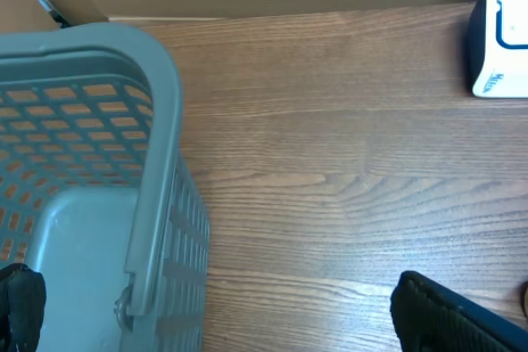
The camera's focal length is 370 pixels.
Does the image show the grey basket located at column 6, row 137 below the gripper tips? No
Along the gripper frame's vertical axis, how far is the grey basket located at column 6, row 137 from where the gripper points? Down 7.4 cm
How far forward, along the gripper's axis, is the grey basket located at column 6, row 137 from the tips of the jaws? 27.0 cm
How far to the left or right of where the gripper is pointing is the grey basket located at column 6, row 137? Left 20.9 cm
